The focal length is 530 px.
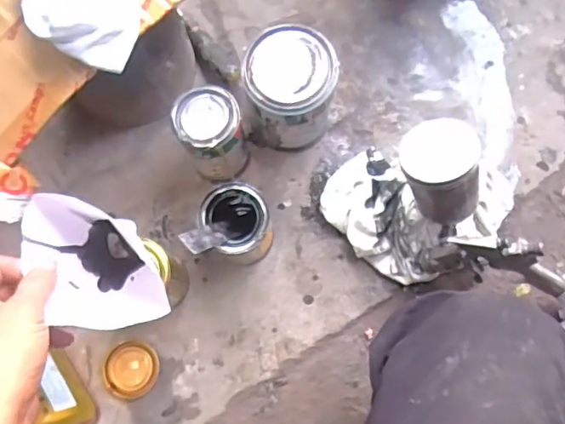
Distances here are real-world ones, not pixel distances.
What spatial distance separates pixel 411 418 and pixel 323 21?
530 millimetres

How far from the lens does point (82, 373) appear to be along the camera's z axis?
625 mm

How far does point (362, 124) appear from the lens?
69.4 centimetres

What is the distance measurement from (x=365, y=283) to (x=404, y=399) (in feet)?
0.780

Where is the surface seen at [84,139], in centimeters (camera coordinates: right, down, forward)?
(-25.8, -9.5, 69.1)

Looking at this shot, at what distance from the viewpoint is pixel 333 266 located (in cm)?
66.2

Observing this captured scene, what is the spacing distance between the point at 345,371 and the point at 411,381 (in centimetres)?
21.7

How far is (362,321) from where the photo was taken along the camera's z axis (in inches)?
25.51

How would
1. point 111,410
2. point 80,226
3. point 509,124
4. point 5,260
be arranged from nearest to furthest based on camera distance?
point 5,260
point 80,226
point 111,410
point 509,124

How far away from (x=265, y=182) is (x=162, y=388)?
278 millimetres

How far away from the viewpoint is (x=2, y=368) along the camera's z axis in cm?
33.4

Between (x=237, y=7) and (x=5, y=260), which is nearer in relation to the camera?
(x=5, y=260)

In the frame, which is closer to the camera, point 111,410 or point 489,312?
point 489,312

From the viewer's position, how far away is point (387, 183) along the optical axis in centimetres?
65.8

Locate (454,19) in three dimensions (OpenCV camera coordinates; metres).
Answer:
(0.235, -0.263, 0.723)

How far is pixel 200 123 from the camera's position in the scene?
0.558 m

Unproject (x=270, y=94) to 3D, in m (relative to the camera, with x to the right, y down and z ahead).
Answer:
(-0.013, -0.126, 0.566)

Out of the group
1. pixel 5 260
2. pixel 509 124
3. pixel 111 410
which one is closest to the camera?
pixel 5 260

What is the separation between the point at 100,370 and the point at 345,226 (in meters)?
0.340

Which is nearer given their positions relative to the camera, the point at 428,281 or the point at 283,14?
the point at 428,281

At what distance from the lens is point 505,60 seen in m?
0.714

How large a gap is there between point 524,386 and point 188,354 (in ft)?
1.241

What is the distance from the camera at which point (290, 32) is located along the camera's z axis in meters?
0.580
